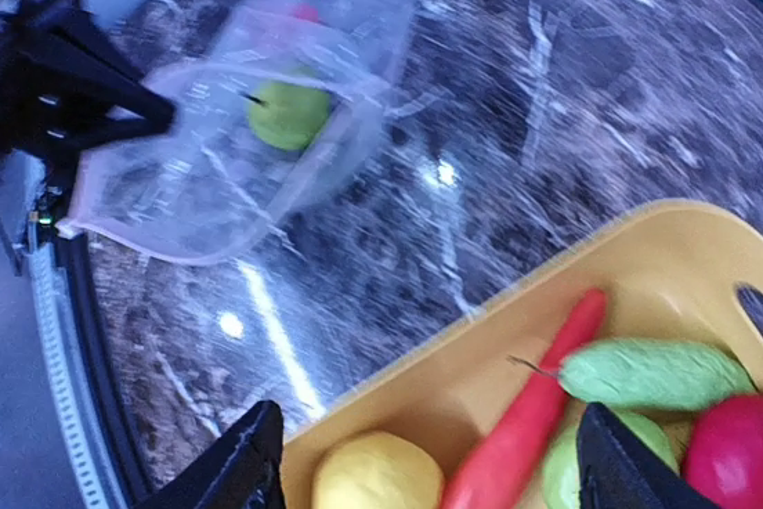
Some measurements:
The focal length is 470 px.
Operator: What's the forward offset of the food near <376, 477> from the fingertips along the tool axis? Give it in millimeters. Format: JSON
Robot: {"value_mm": 76}
Operator: How far should the hand move laterally to line up with the food near <376, 477>? Give it in millimeters. Format: JSON Count right as positive.
Robot: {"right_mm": -30}
Operator: After a 84 mm push forward along its pointing axis, is the end effector still shy of the yellow basket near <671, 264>? Format: JSON
Robot: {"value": true}
